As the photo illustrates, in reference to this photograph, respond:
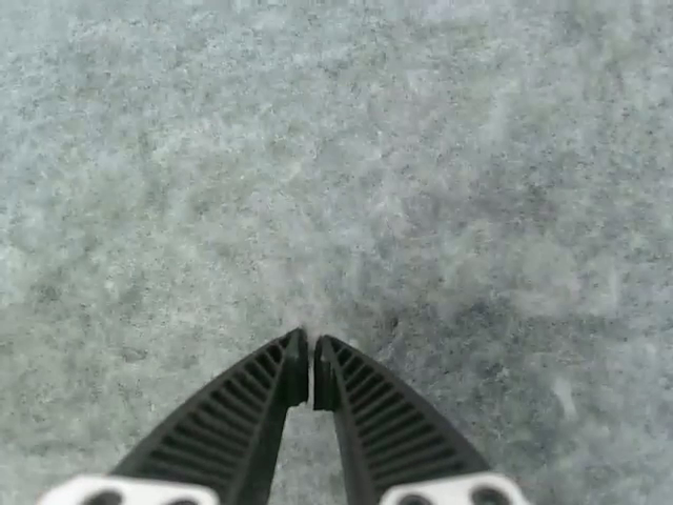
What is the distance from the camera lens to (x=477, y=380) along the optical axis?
15.4 centimetres

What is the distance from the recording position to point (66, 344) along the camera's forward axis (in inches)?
6.81

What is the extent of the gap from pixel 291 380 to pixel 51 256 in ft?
0.41

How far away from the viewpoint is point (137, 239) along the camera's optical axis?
185 mm

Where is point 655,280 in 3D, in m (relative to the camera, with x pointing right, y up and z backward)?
(0.103, -0.009, -0.159)

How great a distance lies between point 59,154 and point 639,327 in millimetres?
233

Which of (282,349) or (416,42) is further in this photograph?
(416,42)

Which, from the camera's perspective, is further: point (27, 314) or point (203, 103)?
point (203, 103)

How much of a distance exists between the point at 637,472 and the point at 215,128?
19.3 cm

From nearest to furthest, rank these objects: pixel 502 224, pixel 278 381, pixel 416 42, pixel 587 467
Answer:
pixel 278 381 → pixel 587 467 → pixel 502 224 → pixel 416 42

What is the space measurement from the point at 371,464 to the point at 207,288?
4.33 inches

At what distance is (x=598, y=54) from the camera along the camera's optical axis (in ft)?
0.63

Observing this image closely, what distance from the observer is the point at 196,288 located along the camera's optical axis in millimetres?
176

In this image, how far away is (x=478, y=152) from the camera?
0.18 meters

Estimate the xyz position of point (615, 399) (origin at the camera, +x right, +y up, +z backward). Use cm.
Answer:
(8.4, -4.6, -14.8)

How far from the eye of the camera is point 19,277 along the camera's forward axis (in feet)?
0.60

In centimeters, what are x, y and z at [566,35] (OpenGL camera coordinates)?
(9.1, 9.0, -19.7)

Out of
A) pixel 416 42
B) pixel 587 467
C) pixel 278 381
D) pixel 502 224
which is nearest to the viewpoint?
pixel 278 381

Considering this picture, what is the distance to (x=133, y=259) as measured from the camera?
0.599 feet

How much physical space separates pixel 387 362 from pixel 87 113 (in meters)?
0.17

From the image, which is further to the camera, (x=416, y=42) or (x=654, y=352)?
(x=416, y=42)

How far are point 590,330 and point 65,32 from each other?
0.26 meters

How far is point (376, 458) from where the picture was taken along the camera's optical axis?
8.5cm
